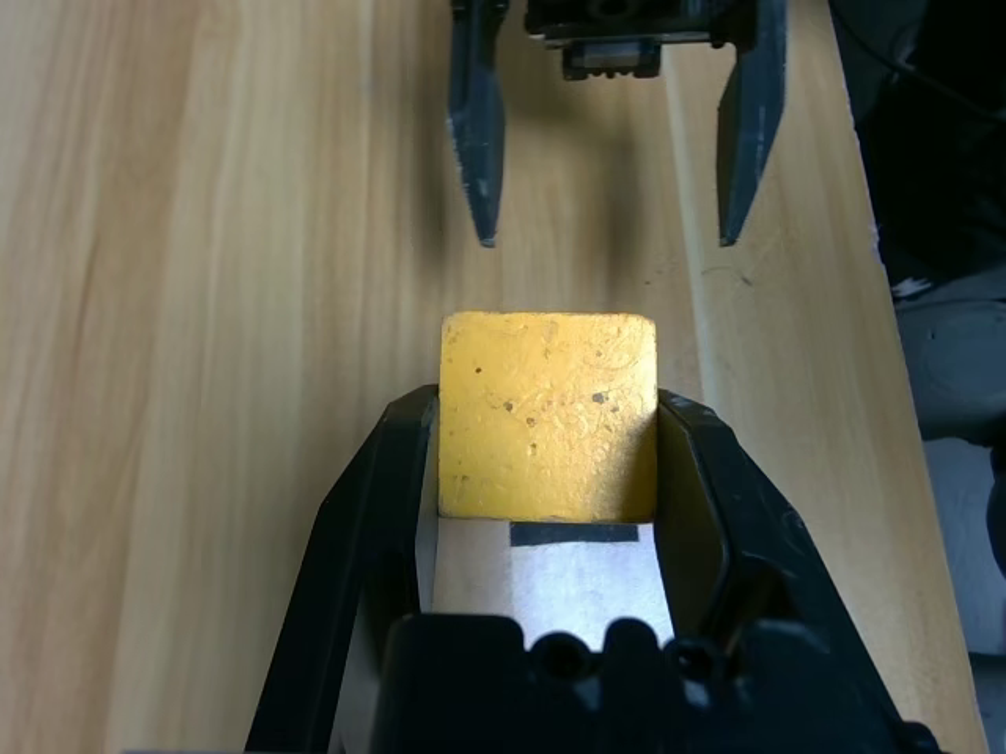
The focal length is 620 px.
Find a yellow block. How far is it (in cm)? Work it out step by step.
Location: (546, 393)
Edge pixels: (547, 313), (547, 519)
Apparent size = 519 - 313 = 206 px
Real size: about 3.8 cm
Distance from the camera = focal length * real size / apparent size = 620 * 3.8 / 206 = 11.4 cm
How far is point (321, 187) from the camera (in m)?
0.25
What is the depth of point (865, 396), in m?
0.25
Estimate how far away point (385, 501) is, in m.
0.09
